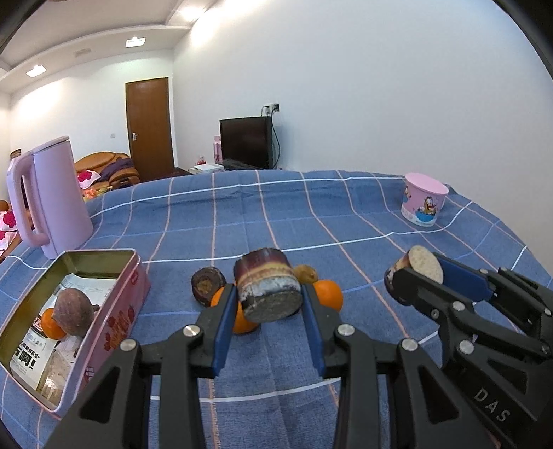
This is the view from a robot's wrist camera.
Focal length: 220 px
Please report the distance between the lens and the spot at pixel (112,311). Report lengths in meters.
0.136
When you look at this photo, can you tell me which of the two, the spot at pixel (191,125) or the spot at pixel (233,126), is positioned farther away from the camera that took it?
spot at pixel (191,125)
Would you say the spot at pixel (222,325) or the spot at pixel (378,329) is farther from the camera?
spot at pixel (378,329)
Give me the depth of the spot at pixel (125,215). Report lengths in meters.
0.362
